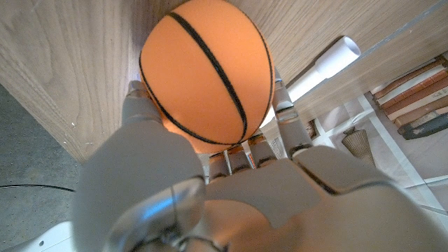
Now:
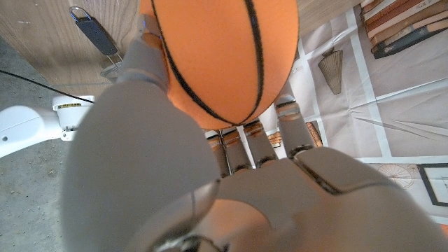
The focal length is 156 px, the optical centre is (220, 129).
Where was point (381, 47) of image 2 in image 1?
[408, 129]
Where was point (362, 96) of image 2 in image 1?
[406, 177]
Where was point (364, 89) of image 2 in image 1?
[405, 170]
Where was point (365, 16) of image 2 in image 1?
[379, 101]
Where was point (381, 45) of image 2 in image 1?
[408, 127]
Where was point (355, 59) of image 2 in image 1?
[383, 139]
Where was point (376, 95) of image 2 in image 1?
[423, 177]
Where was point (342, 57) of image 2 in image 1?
[367, 136]
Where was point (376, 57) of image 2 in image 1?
[406, 138]
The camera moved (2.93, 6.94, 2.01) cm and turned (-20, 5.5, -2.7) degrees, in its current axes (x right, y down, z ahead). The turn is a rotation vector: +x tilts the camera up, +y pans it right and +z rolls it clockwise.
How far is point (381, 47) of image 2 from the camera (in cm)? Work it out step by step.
Match in image 1: (408, 129)
Lens distortion: small, but non-square pixels can throw off triangulation
Depth ≈ 39.4 cm
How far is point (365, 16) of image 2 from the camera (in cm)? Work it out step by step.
Match in image 1: (379, 101)
Lens distortion: small, but non-square pixels can throw off triangulation
Depth ≈ 41.4 cm
